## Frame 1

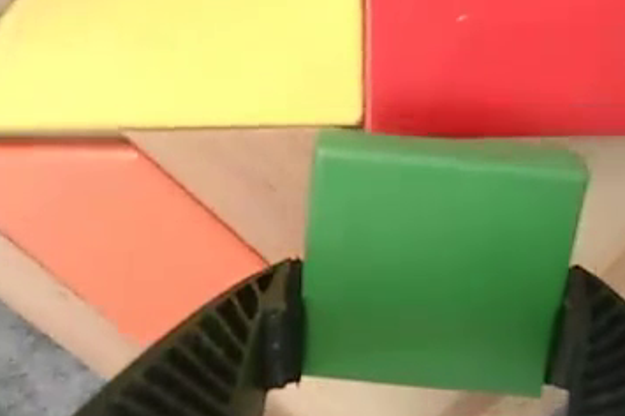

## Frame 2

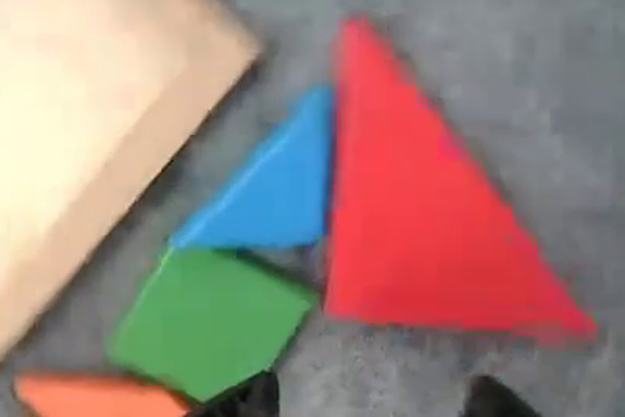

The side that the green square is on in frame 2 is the left.
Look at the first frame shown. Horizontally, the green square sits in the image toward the right.
